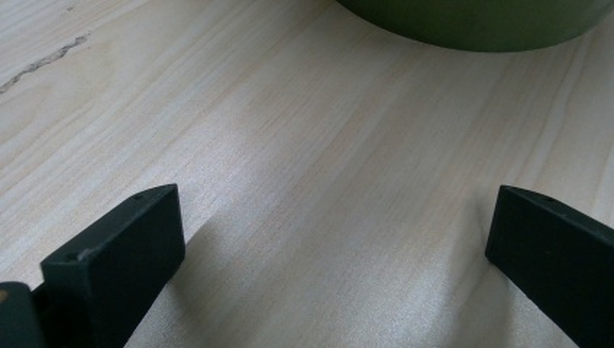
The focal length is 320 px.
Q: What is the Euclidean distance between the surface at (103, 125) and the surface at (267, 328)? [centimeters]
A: Approximately 9.5 centimeters.
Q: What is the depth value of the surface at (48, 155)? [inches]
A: Approximately 4.4 inches.
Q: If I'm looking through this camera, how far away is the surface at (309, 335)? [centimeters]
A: Approximately 8.7 centimeters.
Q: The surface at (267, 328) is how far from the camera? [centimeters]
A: Approximately 8.8 centimeters.
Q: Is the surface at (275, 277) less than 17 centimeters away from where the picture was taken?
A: Yes.
